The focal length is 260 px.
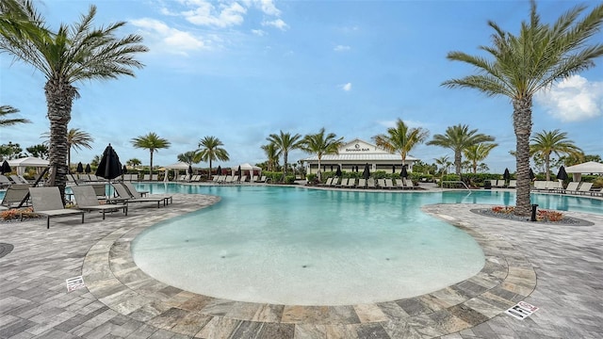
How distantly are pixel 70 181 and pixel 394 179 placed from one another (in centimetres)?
3214

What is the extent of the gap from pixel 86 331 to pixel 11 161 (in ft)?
111

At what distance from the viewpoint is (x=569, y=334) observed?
251 cm

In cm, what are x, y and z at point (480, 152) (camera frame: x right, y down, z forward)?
(2327, -227, 3441)

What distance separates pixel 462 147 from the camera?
93.9ft

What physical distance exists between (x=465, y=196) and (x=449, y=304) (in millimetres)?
19396

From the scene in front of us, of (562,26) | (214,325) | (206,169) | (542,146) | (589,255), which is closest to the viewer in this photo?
(214,325)

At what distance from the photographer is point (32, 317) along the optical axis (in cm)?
269

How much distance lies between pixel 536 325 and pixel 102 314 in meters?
4.45

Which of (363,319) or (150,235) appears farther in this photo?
(150,235)

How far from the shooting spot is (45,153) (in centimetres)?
4641

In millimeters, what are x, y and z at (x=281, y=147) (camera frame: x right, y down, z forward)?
(-2515, -2749, 32781)

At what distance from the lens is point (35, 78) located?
952 centimetres

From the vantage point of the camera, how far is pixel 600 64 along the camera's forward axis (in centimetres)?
894

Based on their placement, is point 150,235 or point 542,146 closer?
point 150,235

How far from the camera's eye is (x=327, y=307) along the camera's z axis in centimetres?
308

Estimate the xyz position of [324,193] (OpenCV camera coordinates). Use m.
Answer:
(1.77, 1.84, 20.23)

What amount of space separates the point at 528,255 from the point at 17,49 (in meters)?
15.5

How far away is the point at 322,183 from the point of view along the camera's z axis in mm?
29016

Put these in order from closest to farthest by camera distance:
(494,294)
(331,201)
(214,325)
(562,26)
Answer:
(214,325), (494,294), (562,26), (331,201)

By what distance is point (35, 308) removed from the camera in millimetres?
2865

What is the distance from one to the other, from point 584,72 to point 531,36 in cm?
232

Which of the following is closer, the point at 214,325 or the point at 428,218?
the point at 214,325
